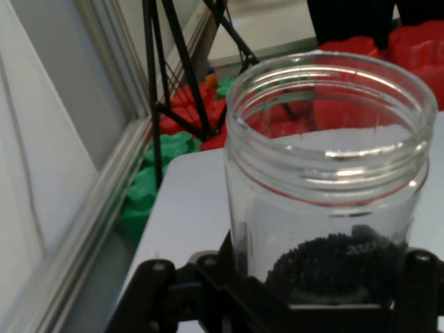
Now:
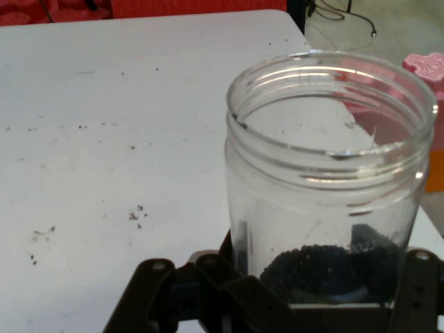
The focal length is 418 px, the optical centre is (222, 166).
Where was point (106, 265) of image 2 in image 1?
out of view
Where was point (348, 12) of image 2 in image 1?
out of view
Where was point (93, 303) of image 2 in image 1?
out of view
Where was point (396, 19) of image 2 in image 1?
out of view
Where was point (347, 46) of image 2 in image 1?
out of view
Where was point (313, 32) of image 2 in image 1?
out of view
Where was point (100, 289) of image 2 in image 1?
out of view
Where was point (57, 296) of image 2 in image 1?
out of view
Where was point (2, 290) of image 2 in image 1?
out of view
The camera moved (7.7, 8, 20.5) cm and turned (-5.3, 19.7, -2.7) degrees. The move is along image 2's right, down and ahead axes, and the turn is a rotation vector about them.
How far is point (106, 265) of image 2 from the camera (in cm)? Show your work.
Same point in image 1: out of view, so can't triangulate
Estimated depth ≈ 30.8 cm
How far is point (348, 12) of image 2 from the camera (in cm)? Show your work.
Same point in image 1: out of view, so can't triangulate
Estimated depth ≈ 198.1 cm
